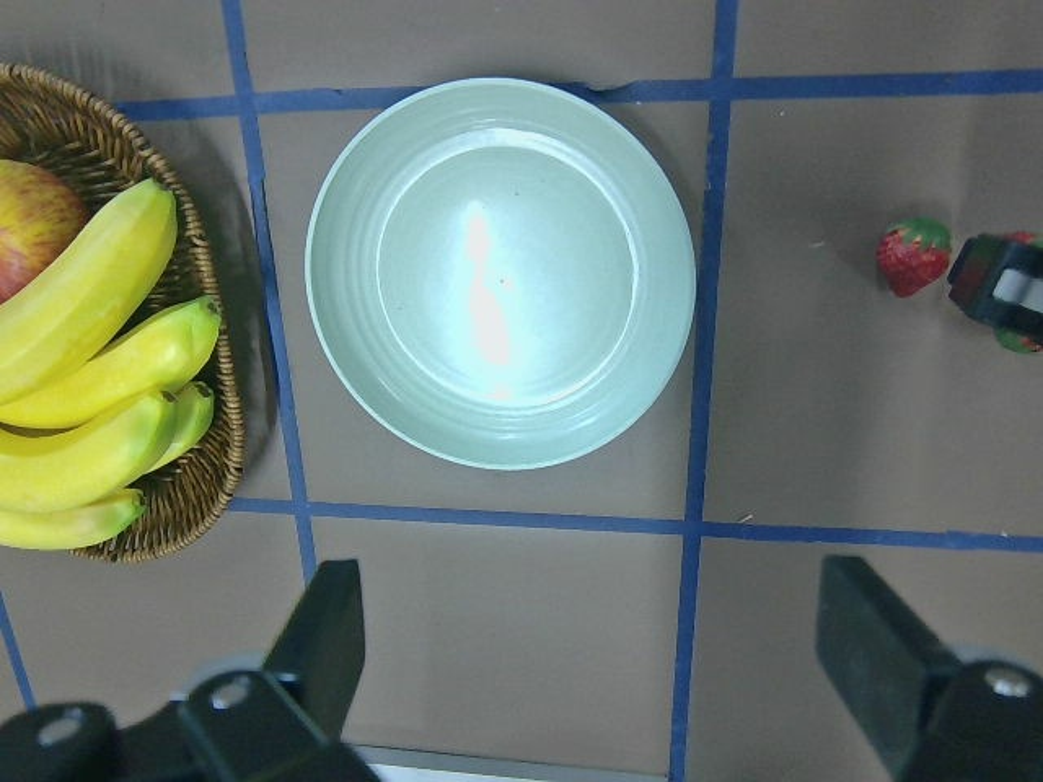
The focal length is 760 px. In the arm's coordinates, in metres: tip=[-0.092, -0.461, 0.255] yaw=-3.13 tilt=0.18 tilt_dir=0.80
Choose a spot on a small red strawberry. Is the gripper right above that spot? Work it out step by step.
Small red strawberry: at (915, 251)
Going straight down, the gripper lands at: (627, 308)
Gap right in the picture ≈ 0.129 m
Gap up in the picture ≈ 0.033 m
Picture right, in the arm's axes = (cos(yaw), sin(yaw)) = (cos(-3.13), sin(-3.13)) = (-1.000, -0.012)
Picture up, in the arm's axes = (-sin(yaw), cos(yaw)) = (0.012, -1.000)
Move = gap right * picture right + gap up * picture up = 0.129 * (-1.000, -0.012) + 0.033 * (0.012, -1.000) = (-0.129, -0.035) m
New position = tip + move = (-0.092, -0.461) + (-0.129, -0.035) = (-0.221, -0.496) m
Length of the move = sqrt((-0.129)^2 + (-0.035)^2) = 0.134 m
Lined up (within 0.02 m)? 0.134 >= 0.02, so no
